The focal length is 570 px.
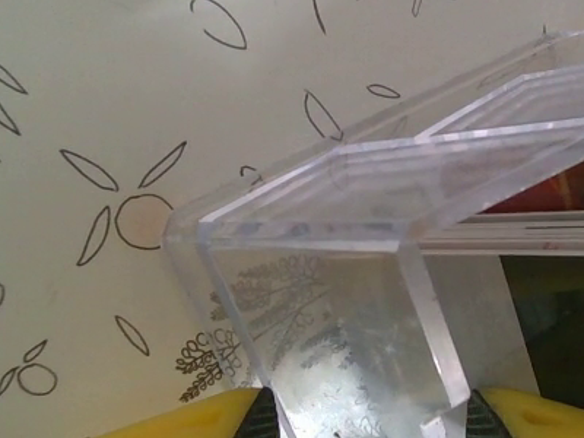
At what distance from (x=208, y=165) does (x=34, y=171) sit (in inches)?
1.00

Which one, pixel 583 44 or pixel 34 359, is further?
pixel 583 44

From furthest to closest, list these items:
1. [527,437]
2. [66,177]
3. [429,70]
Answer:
1. [429,70]
2. [66,177]
3. [527,437]

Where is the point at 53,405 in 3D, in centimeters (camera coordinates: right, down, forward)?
(-3.6, 2.9, 9.3)

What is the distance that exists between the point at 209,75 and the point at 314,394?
0.061 m

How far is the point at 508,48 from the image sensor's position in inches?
4.57

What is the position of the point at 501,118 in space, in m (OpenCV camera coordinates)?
(0.034, -0.016, 0.089)

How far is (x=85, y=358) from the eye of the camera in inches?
3.68

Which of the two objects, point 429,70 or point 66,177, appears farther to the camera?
point 429,70

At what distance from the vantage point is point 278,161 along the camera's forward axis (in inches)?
3.96

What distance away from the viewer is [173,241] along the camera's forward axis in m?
0.096

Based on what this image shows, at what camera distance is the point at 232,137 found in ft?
0.318

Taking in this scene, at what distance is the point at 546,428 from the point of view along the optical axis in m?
0.070

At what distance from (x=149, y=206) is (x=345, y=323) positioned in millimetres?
40

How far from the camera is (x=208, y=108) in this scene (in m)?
0.095

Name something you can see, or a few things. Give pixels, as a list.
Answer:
- clear card holder [327, 292]

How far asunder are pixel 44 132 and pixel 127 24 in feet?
0.066

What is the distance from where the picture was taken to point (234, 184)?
9.8 cm
